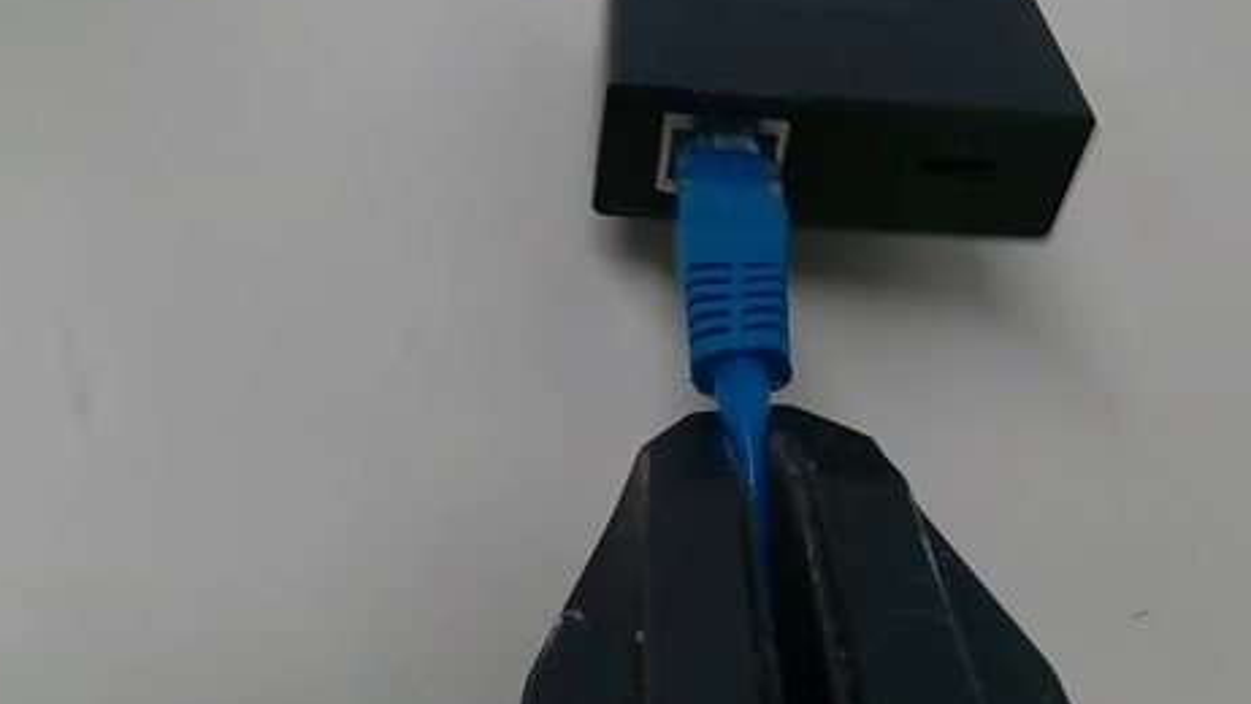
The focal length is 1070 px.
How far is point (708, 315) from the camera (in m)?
0.103
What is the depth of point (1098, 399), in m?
0.142
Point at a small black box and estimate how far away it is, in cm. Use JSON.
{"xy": [894, 58], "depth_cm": 12.2}
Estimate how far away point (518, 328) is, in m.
0.134
